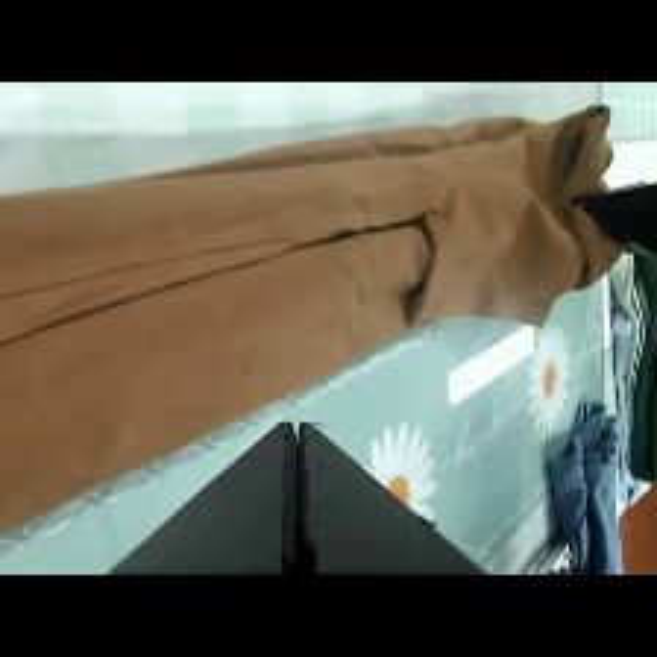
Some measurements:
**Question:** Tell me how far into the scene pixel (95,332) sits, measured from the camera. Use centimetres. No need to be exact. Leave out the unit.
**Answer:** 32

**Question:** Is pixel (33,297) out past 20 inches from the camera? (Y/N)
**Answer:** N.

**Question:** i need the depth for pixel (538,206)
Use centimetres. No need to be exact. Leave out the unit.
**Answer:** 58

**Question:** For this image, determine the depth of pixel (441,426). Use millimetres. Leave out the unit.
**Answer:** 572

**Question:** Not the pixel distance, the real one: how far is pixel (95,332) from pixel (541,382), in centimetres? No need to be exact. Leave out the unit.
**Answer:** 54

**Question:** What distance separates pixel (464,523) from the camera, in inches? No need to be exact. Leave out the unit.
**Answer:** 24

